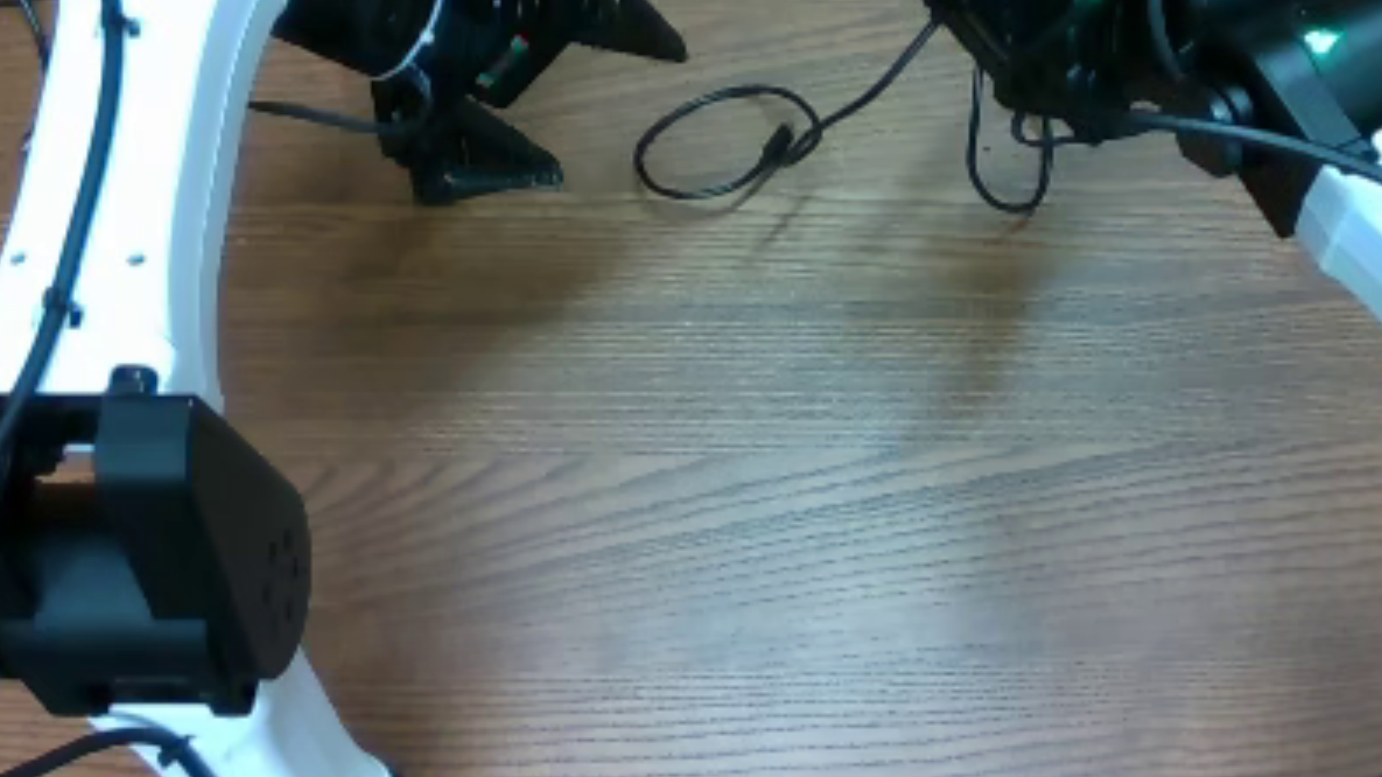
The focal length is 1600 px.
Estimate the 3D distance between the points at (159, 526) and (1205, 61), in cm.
34.8
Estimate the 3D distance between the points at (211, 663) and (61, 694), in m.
0.058
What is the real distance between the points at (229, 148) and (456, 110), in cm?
22.6
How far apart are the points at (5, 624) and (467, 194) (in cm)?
28.9
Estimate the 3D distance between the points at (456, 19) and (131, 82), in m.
0.184
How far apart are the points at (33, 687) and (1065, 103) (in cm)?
43.6
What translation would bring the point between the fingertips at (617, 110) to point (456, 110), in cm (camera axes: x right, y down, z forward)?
-7.4, 0.0, -0.3
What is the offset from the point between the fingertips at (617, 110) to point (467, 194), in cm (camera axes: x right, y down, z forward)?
-6.5, 4.0, -2.5
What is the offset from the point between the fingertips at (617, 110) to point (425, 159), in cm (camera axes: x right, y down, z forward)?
-8.2, 2.4, -3.2
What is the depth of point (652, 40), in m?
0.690
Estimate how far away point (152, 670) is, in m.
0.486
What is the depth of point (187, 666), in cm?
48.5
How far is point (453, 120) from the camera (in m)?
0.743
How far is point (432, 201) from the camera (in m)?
0.705
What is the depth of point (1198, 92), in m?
0.507
